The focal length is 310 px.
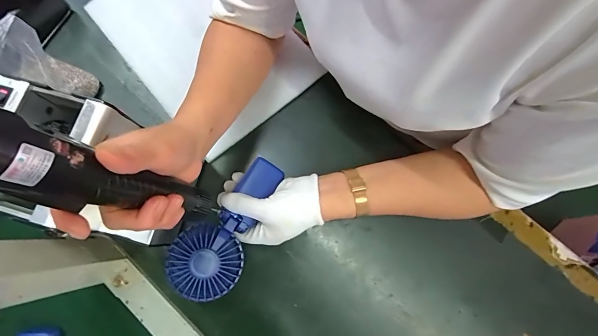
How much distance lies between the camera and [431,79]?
0.23 metres

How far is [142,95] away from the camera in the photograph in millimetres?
453

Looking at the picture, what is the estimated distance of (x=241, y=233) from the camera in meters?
0.38

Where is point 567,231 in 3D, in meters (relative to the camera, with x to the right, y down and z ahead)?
(0.875, 0.209, 1.015)

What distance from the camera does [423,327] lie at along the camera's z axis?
1.268 feet

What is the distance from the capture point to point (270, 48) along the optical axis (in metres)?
0.40

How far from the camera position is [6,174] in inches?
6.10

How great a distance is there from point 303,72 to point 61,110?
0.30 metres

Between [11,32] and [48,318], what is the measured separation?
33.2 centimetres

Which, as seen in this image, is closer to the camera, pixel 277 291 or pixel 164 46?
pixel 277 291

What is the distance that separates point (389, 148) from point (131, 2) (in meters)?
0.44

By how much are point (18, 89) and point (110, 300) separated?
26.3cm

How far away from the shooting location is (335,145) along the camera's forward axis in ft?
1.47

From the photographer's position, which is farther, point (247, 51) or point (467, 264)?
point (467, 264)

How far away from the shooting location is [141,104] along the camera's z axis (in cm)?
45.2

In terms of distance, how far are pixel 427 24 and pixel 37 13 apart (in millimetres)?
652

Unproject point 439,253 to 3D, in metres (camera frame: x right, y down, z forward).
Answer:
(0.185, 0.114, 0.411)

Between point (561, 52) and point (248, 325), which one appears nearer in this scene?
point (561, 52)

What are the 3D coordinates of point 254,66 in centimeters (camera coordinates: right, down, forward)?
(-5.4, -12.3, 37.5)

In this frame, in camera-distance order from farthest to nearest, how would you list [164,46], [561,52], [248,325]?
[164,46]
[248,325]
[561,52]

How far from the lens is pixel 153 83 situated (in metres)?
0.45

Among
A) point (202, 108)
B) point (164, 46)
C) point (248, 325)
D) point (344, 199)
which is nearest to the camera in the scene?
point (202, 108)

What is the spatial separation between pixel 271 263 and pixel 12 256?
256 mm
